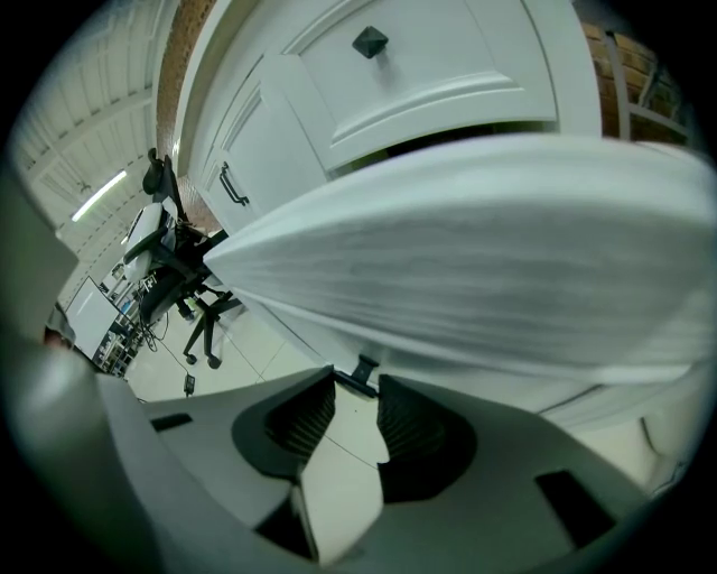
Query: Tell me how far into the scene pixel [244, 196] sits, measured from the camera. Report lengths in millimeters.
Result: about 350 mm
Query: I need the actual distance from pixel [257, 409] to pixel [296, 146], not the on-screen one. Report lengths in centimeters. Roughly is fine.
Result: about 31 cm
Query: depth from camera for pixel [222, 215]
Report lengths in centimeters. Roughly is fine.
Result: about 49 cm
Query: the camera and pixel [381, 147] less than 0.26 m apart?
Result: yes
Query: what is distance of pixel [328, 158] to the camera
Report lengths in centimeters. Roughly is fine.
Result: about 20 cm
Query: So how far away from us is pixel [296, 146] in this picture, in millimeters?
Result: about 205 mm
